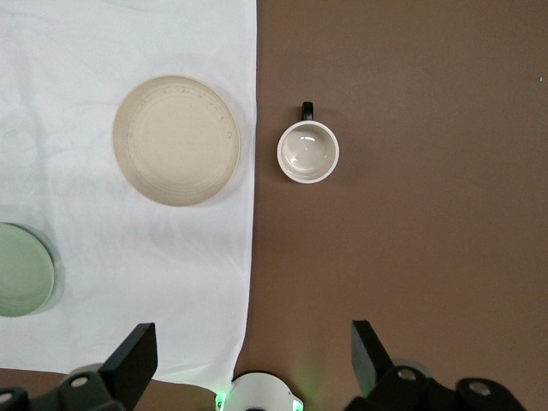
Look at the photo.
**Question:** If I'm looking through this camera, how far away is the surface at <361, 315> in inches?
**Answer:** 25.8

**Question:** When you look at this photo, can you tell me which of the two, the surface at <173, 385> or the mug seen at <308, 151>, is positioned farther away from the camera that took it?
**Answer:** surface at <173, 385>

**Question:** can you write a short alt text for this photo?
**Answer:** a top-down view of plates on a white cloth and a mug on a brown surface, with black robotic parts along the bottom edge.

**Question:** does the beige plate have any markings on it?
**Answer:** yes, it has a ring of small speckles or dots near its rim.

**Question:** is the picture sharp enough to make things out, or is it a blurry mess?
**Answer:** it's reasonably sharp, and the objects have clear edges.

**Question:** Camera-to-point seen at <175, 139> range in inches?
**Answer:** 23.3

